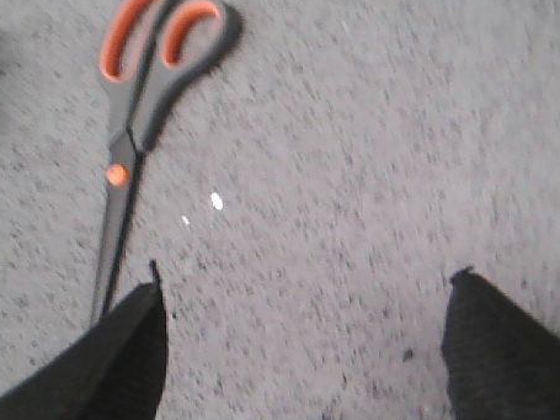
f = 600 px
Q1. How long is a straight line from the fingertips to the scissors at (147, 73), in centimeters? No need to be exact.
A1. Around 25 cm.

